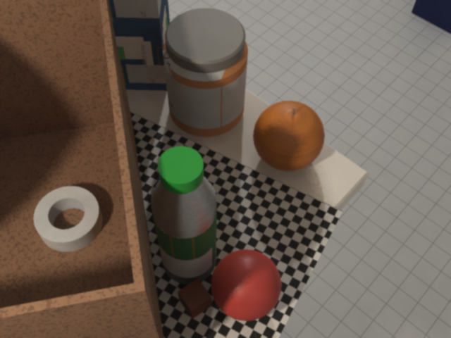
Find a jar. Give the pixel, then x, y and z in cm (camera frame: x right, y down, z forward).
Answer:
[206, 71], at (-1.7, -8.6, 47.5)

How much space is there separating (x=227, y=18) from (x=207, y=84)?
0.067 meters

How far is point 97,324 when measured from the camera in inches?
12.27

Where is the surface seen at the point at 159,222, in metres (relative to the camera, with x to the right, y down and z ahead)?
(-0.047, 0.039, 0.387)

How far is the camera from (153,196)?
0.384m

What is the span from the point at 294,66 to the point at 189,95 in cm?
140.3

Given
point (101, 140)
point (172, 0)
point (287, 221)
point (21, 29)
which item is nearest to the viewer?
point (21, 29)

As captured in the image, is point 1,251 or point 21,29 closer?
point 21,29

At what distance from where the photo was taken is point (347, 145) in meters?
1.665

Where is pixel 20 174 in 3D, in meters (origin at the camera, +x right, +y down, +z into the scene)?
(-0.198, 0.006, 0.521)

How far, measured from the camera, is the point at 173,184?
34.8 centimetres

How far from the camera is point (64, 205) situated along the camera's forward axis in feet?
1.623

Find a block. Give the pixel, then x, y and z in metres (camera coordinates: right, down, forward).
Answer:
(195, 298), at (-0.024, 0.106, 0.438)

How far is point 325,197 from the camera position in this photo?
0.519 meters

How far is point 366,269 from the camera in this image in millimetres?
1438

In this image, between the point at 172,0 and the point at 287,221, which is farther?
the point at 172,0

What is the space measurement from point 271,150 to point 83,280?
0.663 ft

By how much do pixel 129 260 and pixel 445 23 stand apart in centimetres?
180.8

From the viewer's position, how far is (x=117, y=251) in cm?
47.9
